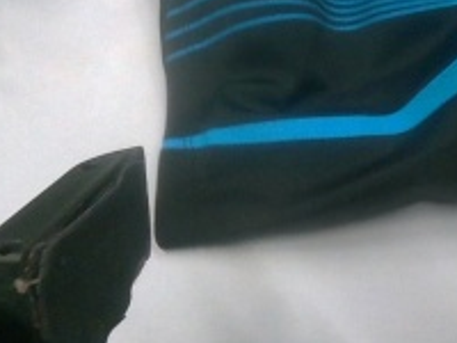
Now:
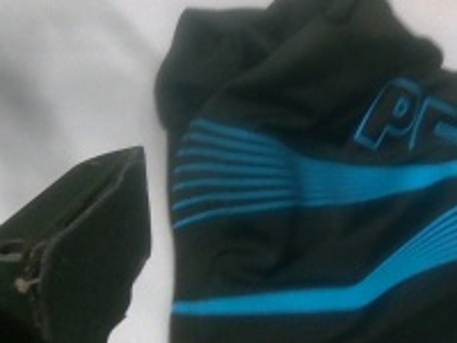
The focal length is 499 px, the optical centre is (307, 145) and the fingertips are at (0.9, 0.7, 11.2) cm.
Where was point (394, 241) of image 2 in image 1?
[448, 54]
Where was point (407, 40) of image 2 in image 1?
out of view
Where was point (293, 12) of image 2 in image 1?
out of view
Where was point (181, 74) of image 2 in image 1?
out of view
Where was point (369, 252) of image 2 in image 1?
[412, 74]
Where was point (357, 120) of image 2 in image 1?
out of view
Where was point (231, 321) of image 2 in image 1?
[237, 151]
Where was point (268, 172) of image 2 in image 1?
out of view
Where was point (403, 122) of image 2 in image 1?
out of view
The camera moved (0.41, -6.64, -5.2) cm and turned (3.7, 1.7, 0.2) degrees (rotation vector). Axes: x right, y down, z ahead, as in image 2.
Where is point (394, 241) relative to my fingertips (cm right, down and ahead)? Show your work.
In image 1: (448, 54)
Lens distortion: small
Without the rotation = (448, 54) rotated by (-3.7, -1.7, -0.2) degrees = (431, 87)
Parallax in y = 87 - 241 = -154 px
Pixels from centre = 87 - 145 = -58 px
Depth = (focal length * move down - pixels from centre * move ahead) / parallax = (499 * (-6.64) - (-58) * (-5.2)) / (-154) = (-3313.36 - 301.6) / (-154) = -3614.96 / (-154) = 23.5 cm
Right of the camera = (x - centre x) * depth / focal length = (394 - 307) * 23.5 / 499 = 4.1 cm
Down from the camera = (y - centre y) * depth / focal length = (241 - 145) * 23.5 / 499 = 4.5 cm
Offset = (right, down, depth) - fingertips = (4.1, 4.5, 23.5) - (0.9, 0.7, 11.2) = (3.2, 3.8, 12.3) cm
Would closing now pinch that exact spot? no
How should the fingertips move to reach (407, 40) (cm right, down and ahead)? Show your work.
In image 1: out of view, so can't triangulate
Depth by eye: about 25.6 cm
Right of the camera = (x - centre x) * depth / focal length = (407 - 307) * 25.6 / 499 = 5.1 cm
Down from the camera = (y - centre y) * depth / focal length = (40 - 145) * 25.6 / 499 = -5.4 cm
Offset = (right, down, depth) - fingertips = (5.1, -5.4, 25.6) - (0.9, 0.7, 11.2) = (4.2, -6.1, 14.4) cm
Would closing now pinch that exact spot? no
